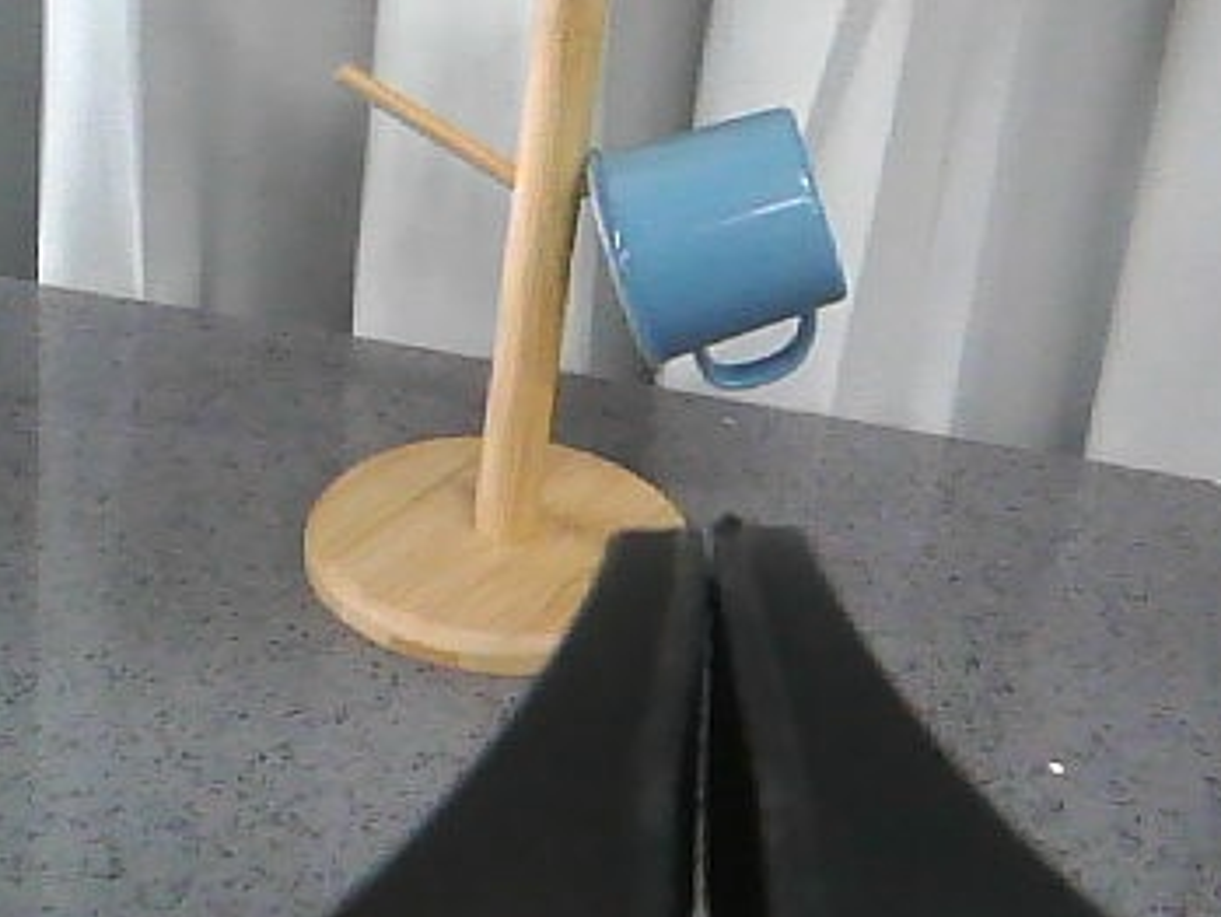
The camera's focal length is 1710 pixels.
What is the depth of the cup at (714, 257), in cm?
52.9
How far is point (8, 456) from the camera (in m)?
0.600
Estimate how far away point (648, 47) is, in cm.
70.6
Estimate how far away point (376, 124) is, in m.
0.705
